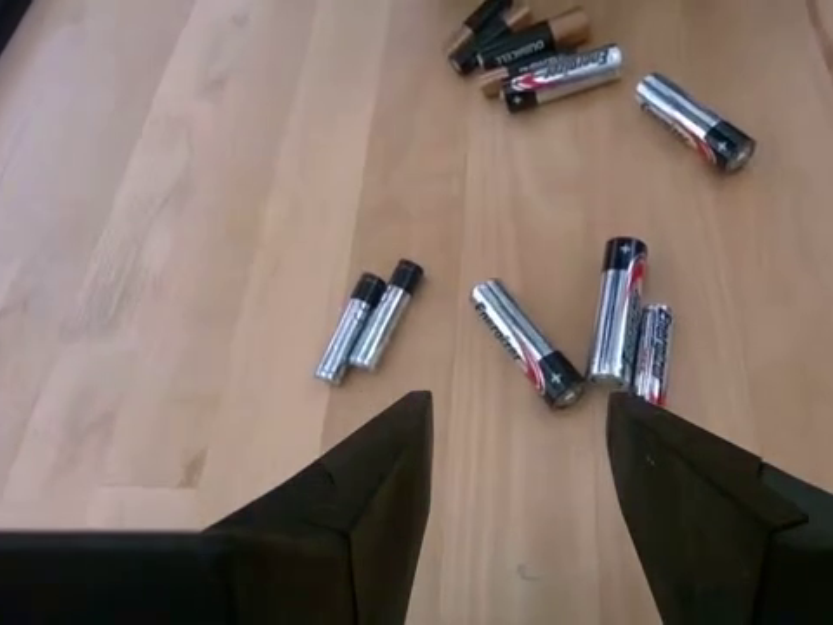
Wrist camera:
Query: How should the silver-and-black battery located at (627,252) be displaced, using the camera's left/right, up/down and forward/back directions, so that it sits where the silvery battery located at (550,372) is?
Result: 26mm left, 38mm down, 10mm back
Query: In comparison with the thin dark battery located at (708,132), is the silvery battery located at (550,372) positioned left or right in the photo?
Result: Left
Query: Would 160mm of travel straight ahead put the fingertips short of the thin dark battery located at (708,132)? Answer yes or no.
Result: No
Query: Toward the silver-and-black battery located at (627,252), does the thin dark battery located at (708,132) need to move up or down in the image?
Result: Down
